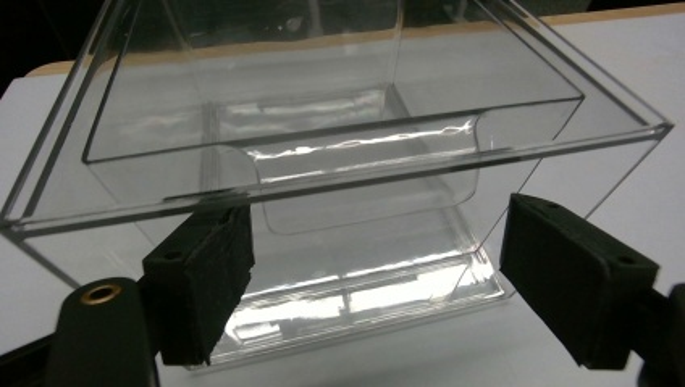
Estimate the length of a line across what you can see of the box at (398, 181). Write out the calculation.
Physical span ≈ 15.4 cm
Endpoints: (18, 181), (621, 181)
Span in the image = 621 - 18 = 603 px
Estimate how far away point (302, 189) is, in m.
0.07
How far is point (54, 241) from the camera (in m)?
0.07
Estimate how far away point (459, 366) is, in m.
0.16
